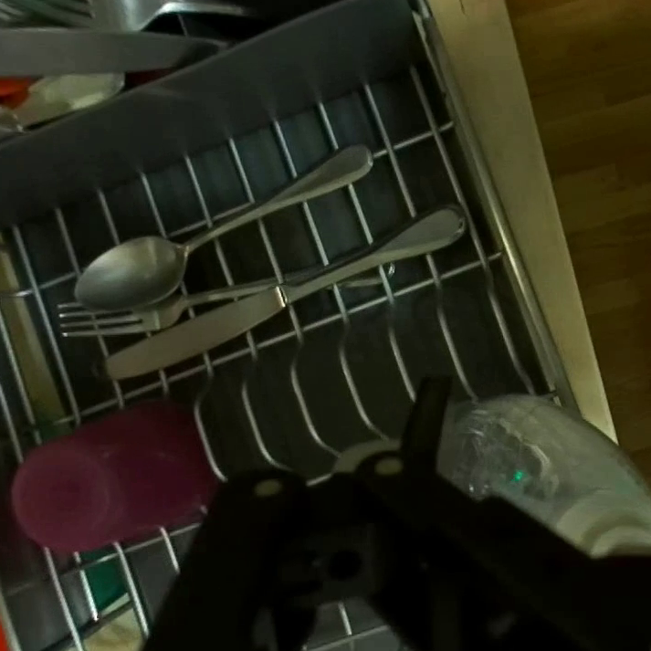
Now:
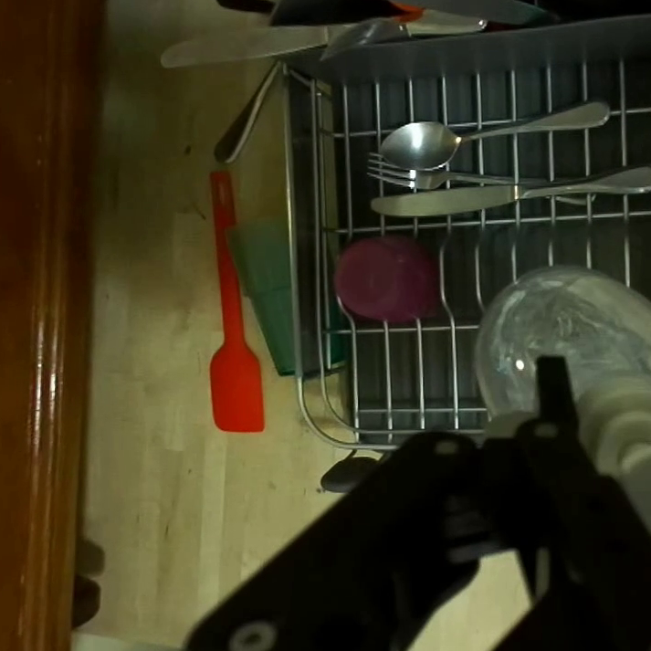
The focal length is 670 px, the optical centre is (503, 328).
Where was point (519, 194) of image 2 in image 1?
[286, 297]
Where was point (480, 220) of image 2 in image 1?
[249, 346]
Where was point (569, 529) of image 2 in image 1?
on the gripper
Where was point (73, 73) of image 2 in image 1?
out of view
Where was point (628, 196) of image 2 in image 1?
[432, 255]
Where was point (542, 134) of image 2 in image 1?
[297, 209]
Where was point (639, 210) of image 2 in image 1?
[454, 268]
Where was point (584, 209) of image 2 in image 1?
[382, 289]
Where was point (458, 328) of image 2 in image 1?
hidden
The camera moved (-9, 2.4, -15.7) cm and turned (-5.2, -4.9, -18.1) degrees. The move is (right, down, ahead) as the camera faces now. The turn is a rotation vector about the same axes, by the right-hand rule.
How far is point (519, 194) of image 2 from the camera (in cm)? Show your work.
Match in image 1: (286, 297)
Lens distortion: small
Without the rotation = (286, 297) rotated by (5.2, 4.9, 18.1) degrees = (374, 181)
Disparity in x = 374 − 519 = -145 px
Pixels from centre = 374 − 503 = -129 px
Depth = (focal length × move right − pixels from centre × move ahead) / disparity = (670 × (-9) − (-129) × (-15.7)) / (-145) = (-6030 − 2025.3) / (-145) = -8055.3 / (-145) = 55.6 cm
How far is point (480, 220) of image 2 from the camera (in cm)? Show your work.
Match in image 1: (249, 346)
Lens distortion: small
Without the rotation = (249, 346) rotated by (5.2, 4.9, 18.1) degrees = (326, 217)
Disparity in x = 326 − 480 = -154 px
Pixels from centre = 326 − 503 = -177 px
Depth = (focal length × move right − pixels from centre × move ahead) / disparity = (670 × (-9) − (-177) × (-15.7)) / (-154) = (-6030 − 2778.9) / (-154) = -8808.9 / (-154) = 57.2 cm
